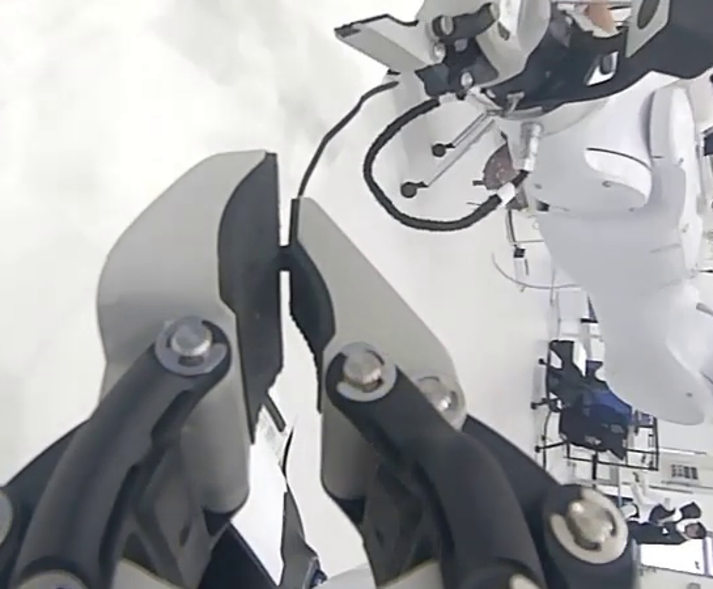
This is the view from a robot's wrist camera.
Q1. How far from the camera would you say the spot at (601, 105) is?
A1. 375 mm

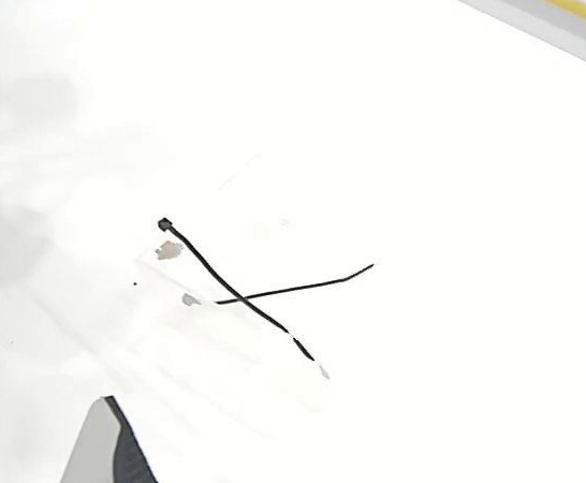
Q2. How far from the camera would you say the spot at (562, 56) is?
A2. 426 mm

